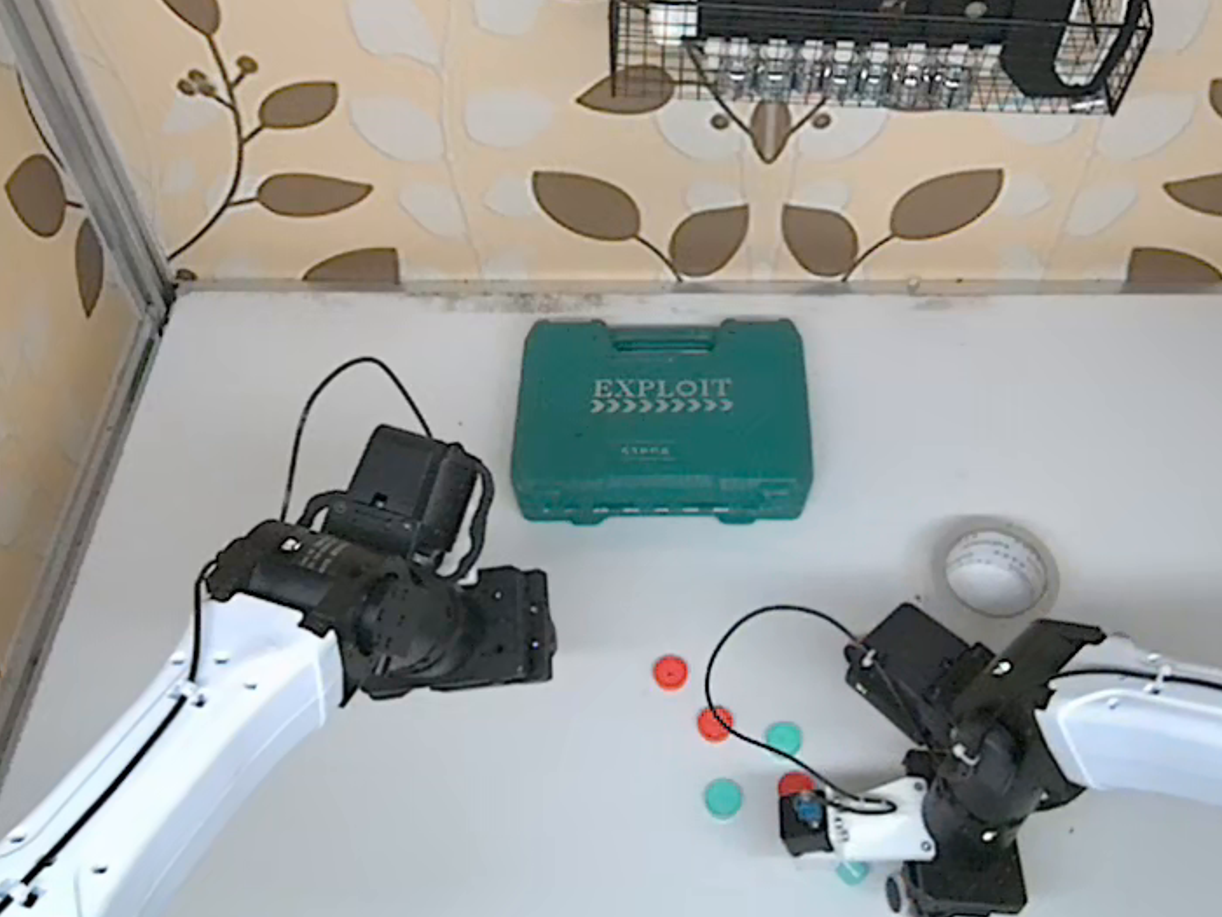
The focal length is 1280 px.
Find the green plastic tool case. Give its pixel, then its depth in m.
(714, 423), 1.075 m
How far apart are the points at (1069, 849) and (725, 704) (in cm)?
26.0
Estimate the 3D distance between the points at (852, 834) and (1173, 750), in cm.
26.8
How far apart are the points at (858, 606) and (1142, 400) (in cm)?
52.7
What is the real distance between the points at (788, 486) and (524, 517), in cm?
21.8
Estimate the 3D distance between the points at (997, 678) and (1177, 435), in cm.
52.1
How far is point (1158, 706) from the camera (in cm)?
58.9
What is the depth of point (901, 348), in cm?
117.5
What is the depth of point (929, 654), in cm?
74.3
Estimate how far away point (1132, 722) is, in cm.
59.3
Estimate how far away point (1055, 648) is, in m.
0.668
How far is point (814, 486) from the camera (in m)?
1.071
